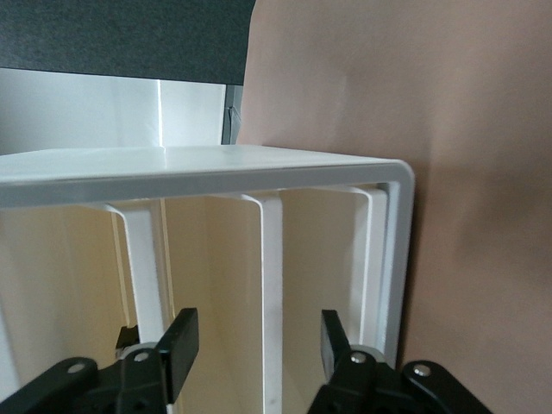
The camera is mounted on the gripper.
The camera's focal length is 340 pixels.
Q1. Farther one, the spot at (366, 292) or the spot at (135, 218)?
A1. spot at (366, 292)

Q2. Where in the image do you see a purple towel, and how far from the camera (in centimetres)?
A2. not in frame

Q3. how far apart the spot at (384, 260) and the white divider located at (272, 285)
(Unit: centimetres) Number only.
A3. 7.3

